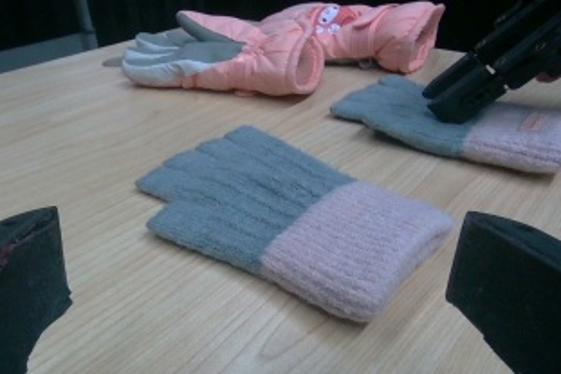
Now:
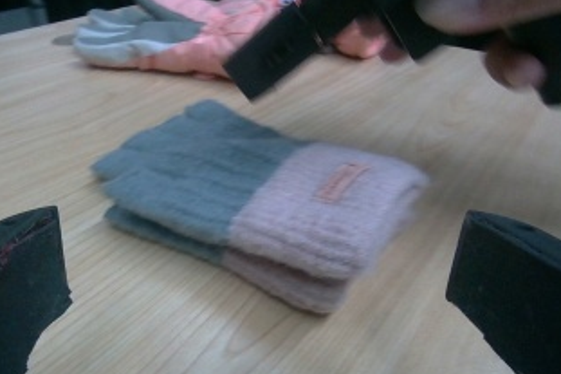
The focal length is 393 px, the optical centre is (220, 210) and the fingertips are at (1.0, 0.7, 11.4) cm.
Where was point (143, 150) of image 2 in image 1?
[182, 169]
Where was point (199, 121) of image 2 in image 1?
[236, 144]
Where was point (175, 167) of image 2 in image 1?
[214, 186]
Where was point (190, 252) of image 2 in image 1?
[228, 261]
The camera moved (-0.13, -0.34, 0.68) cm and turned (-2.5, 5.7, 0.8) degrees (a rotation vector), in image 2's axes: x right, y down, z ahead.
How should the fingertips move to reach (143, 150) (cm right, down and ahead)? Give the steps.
Same point in image 1: (182, 169)
Lens distortion: small
Corrected for the turn = (182, 169) rotated by (2.5, -5.7, -0.8) degrees = (141, 152)
Shift in x = 141 − 143 = -2 px, too small to triangulate
Estimated depth ≈ 21.7 cm
Right of the camera = (x − centre x) × depth ÷ focal length = (143 − 220) × 21.7 ÷ 393 = -4.3 cm
Down from the camera = (y − centre y) × depth ÷ focal length = (150 − 210) × 21.7 ÷ 393 = -3.3 cm
From the fingertips = (right, down, depth) − fingertips = (-4.3, -3.3, 21.7) − (1.0, 0.7, 11.4) = (-5.3, -4.0, 10.3) cm
If I closed now, would that point be between the fingertips? no
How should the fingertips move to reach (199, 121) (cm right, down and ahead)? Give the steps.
Same point in image 1: (236, 144)
Lens distortion: small
Corrected for the turn = (236, 144) rotated by (2.5, -5.7, -0.8) degrees = (196, 126)
Shift in y = 126 − 121 = 5 px, too small to triangulate
Estimated depth ≈ 24.5 cm
Right of the camera = (x − centre x) × depth ÷ focal length = (199 − 220) × 24.5 ÷ 393 = -1.3 cm
Down from the camera = (y − centre y) × depth ÷ focal length = (121 − 210) × 24.5 ÷ 393 = -5.5 cm
From the fingertips = (right, down, depth) − fingertips = (-1.3, -5.5, 24.5) − (1.0, 0.7, 11.4) = (-2.3, -6.2, 13.1) cm
If I closed now, would that point be between the fingertips? no
